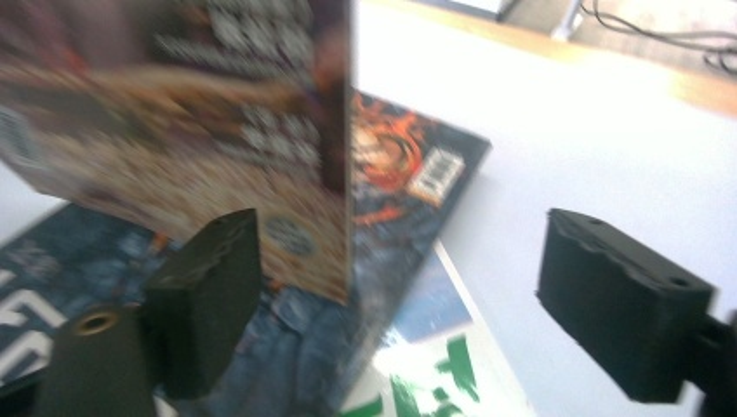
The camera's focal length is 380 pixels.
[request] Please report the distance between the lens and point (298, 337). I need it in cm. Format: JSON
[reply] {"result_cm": 16}
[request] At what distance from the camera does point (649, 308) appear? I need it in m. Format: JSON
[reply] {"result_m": 0.06}
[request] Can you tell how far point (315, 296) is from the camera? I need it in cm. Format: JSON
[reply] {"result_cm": 17}
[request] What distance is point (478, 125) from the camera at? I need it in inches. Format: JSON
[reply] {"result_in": 11}
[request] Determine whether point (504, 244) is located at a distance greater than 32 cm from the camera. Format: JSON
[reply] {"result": false}
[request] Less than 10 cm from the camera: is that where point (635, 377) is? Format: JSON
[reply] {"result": true}
